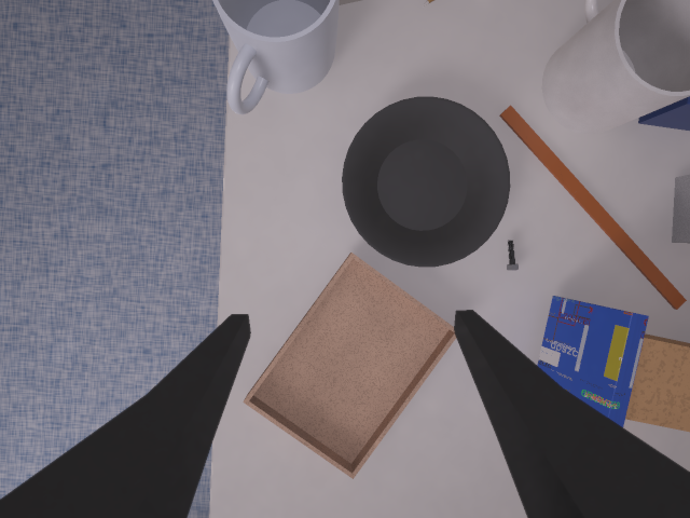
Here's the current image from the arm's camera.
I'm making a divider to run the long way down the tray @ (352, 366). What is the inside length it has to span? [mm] Approximately 153 millimetres
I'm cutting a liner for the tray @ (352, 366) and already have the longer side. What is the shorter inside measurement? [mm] Approximately 111 millimetres
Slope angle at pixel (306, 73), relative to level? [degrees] Approximately 88°
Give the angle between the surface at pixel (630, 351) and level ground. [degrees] Approximately 19°
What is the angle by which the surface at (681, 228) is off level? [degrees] Approximately 90°
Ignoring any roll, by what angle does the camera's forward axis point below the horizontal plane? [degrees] Approximately 87°
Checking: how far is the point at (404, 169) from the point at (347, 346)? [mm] Approximately 168 millimetres
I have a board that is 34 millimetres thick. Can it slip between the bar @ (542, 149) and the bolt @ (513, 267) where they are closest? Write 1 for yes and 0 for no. 1
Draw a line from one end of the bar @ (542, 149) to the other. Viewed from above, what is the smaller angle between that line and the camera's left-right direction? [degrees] Approximately 46°
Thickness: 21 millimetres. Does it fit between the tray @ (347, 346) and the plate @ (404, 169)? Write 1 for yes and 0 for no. 0
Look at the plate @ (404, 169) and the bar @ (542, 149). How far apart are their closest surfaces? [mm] Approximately 28 millimetres
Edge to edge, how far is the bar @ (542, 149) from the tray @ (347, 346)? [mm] Approximately 163 millimetres
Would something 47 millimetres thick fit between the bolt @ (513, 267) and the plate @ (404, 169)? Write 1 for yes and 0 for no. 0
